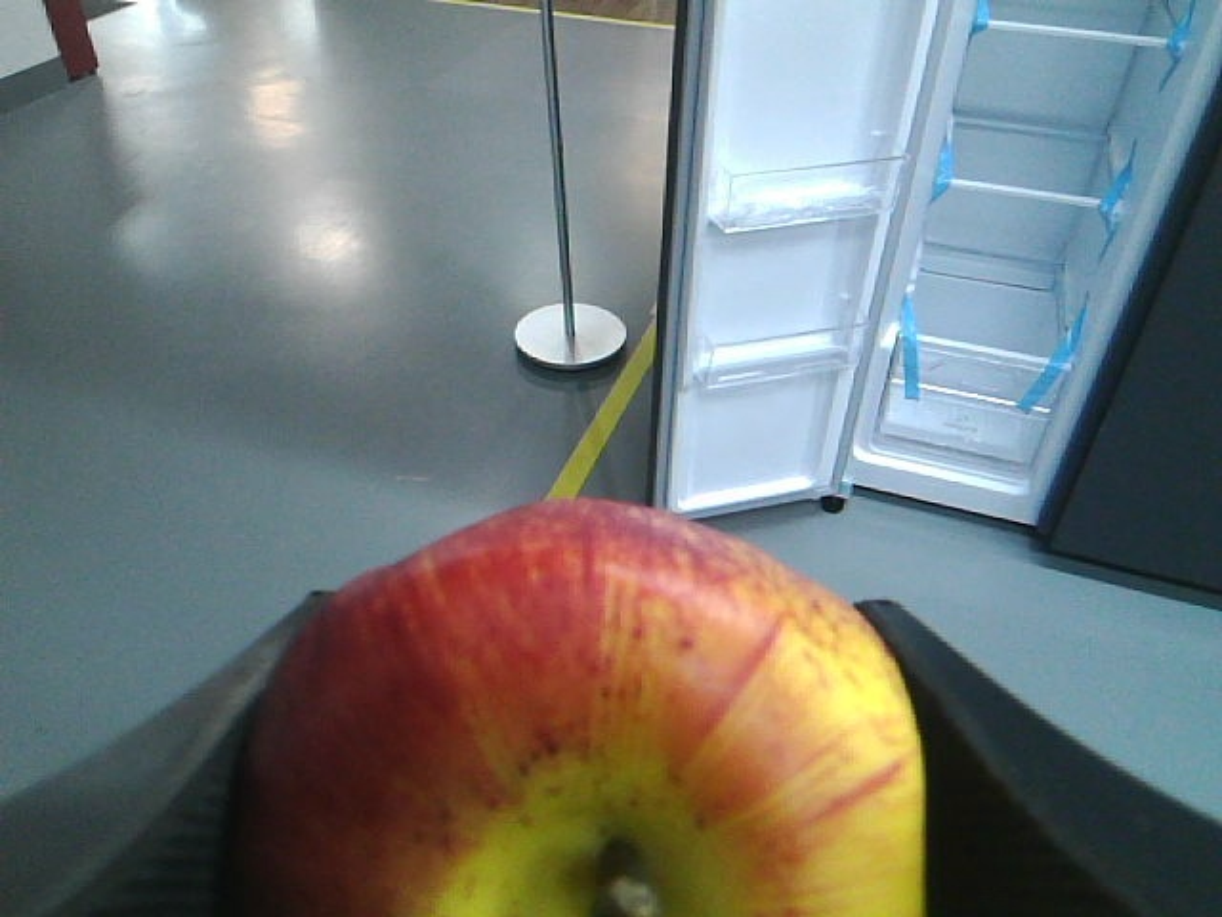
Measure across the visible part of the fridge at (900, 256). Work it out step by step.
Real span ≈ 73.9 cm
Edge pixels: (663, 251), (1146, 262)
Apparent span = √((1146 − 663)² + (262 − 251)²) = 483 px
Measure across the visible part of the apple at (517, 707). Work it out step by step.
Real span ≈ 6.3 cm
Edge pixels: (258, 707), (909, 707)
Apparent span = 909 − 258 = 651 px
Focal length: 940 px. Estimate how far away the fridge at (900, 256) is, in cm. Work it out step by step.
Distance from the camera = focal length × real span ÷ apparent span = 940 × 73.9 ÷ 483 = 143.8 cm
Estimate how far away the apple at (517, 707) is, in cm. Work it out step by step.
Distance from the camera = focal length × real span ÷ apparent span = 940 × 6.3 ÷ 651 = 9.1 cm
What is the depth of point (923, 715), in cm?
9.2
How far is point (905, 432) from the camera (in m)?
1.832
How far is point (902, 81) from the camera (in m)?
1.298
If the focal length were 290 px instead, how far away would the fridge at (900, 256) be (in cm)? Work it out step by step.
Distance from the camera = focal length × real span ÷ apparent span = 290 × 73.9 ÷ 483 = 44.4 cm
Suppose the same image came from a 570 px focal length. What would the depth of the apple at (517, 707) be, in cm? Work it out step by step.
Distance from the camera = focal length × real span ÷ apparent span = 570 × 6.3 ÷ 651 = 5.5 cm
